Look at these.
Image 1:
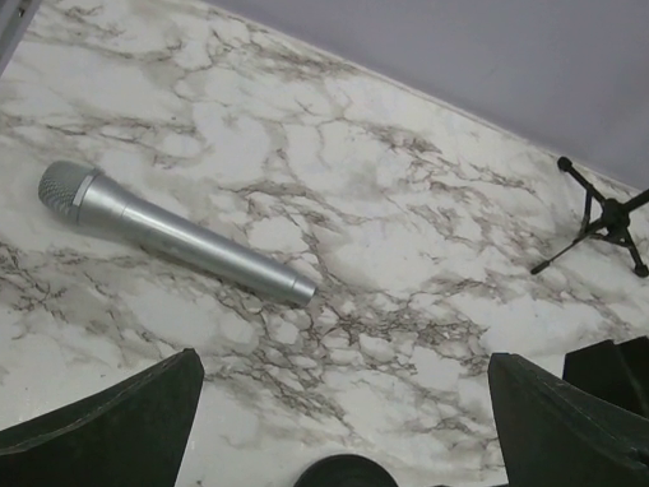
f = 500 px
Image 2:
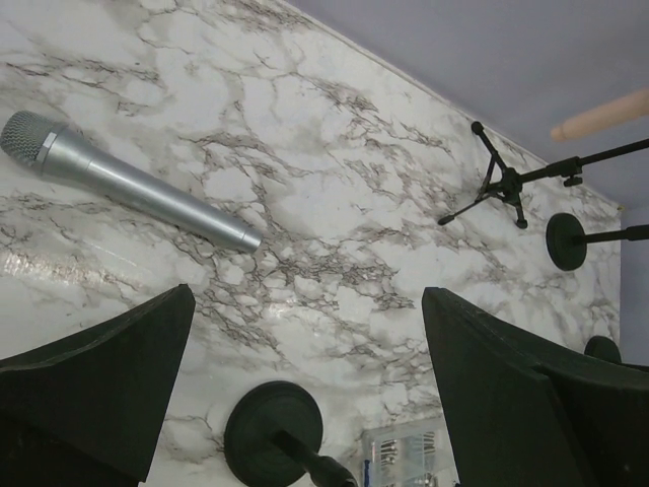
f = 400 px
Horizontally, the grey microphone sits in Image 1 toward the left.
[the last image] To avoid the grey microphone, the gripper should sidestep right.
